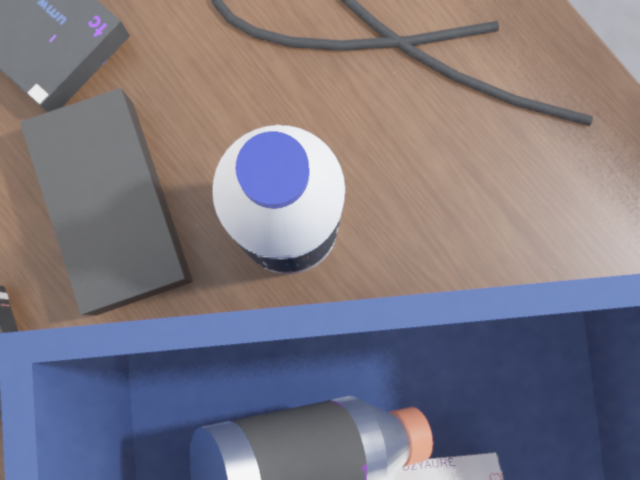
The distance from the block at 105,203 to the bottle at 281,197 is 17.9 centimeters.
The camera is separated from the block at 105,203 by 47.6 centimeters.
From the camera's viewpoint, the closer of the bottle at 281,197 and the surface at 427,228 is the bottle at 281,197.
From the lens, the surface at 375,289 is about 50.3 centimeters away.
